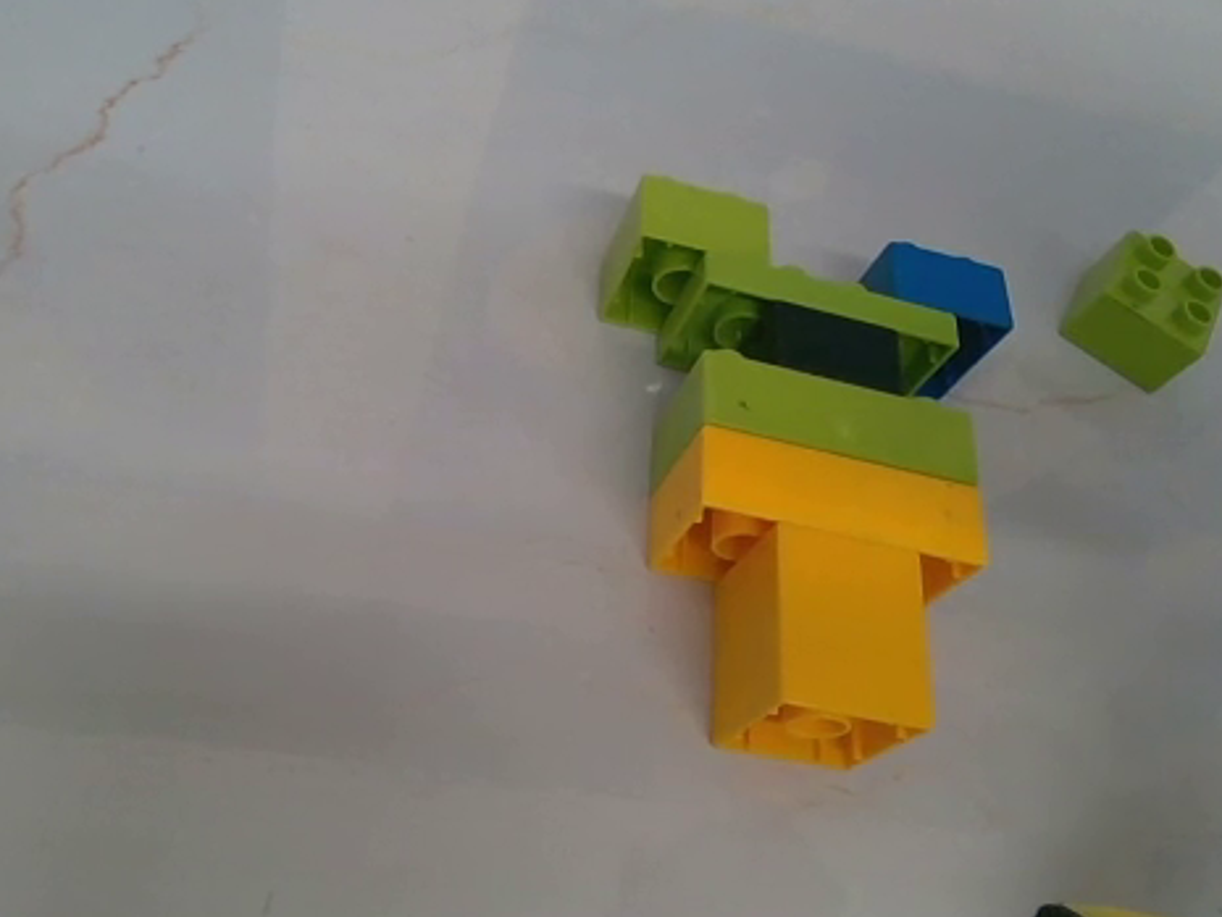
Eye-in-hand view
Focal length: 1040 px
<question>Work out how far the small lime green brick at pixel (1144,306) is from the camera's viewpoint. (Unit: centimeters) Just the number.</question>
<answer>27.8</answer>
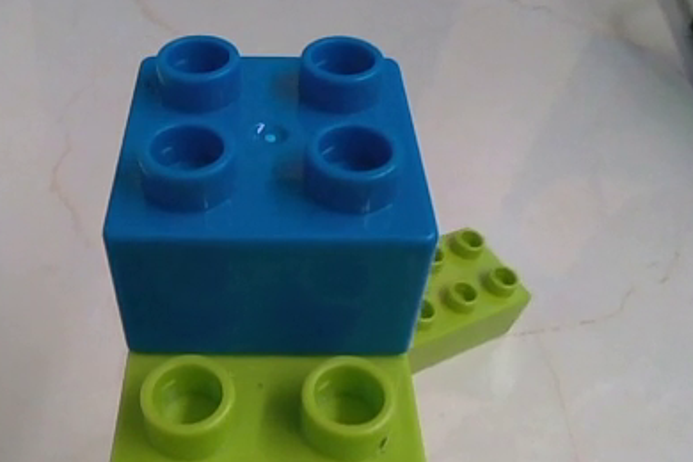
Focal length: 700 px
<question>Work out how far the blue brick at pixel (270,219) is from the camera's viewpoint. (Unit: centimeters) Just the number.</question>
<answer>6.5</answer>
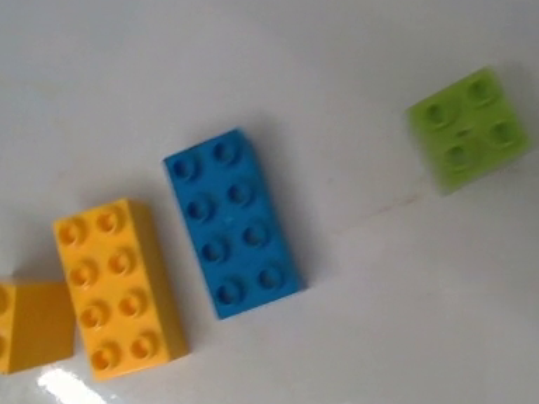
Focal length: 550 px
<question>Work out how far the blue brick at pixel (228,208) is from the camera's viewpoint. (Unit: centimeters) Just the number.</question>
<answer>20.1</answer>
